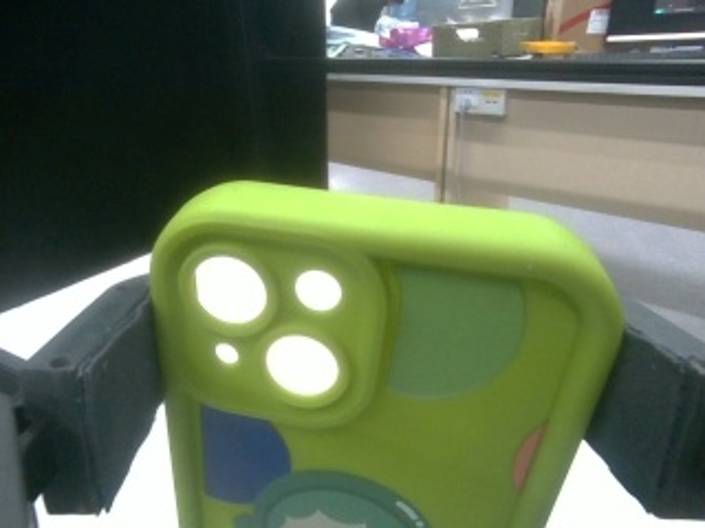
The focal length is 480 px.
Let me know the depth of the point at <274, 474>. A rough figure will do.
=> 0.1 m.
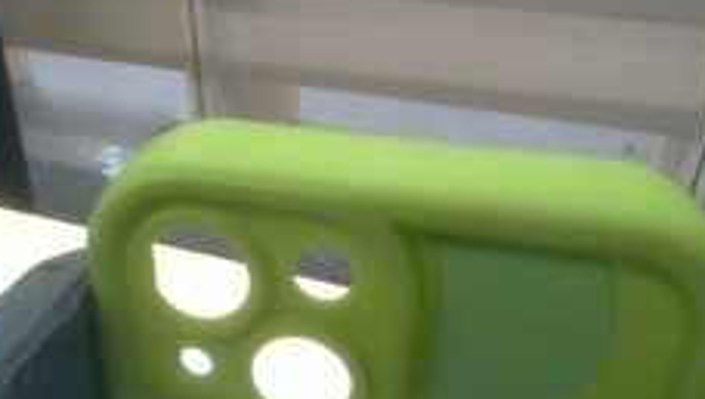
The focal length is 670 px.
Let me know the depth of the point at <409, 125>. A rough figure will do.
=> 1.7 m.
